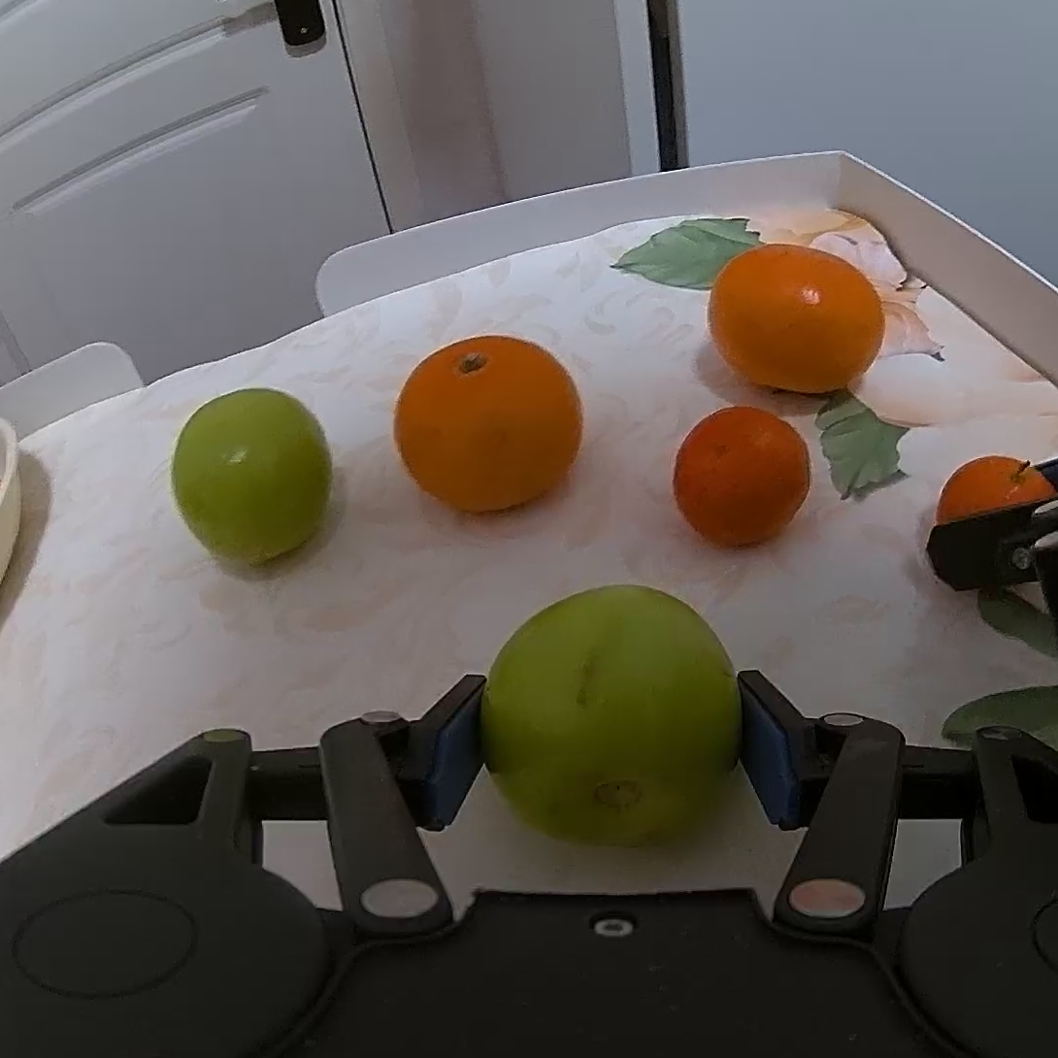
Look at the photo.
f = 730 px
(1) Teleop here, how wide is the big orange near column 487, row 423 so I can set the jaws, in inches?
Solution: 2.3 in
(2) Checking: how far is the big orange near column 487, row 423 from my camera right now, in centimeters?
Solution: 20.1 cm
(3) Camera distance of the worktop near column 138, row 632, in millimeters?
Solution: 202 mm
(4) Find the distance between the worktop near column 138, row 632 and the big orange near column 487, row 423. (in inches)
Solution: 5.5 in
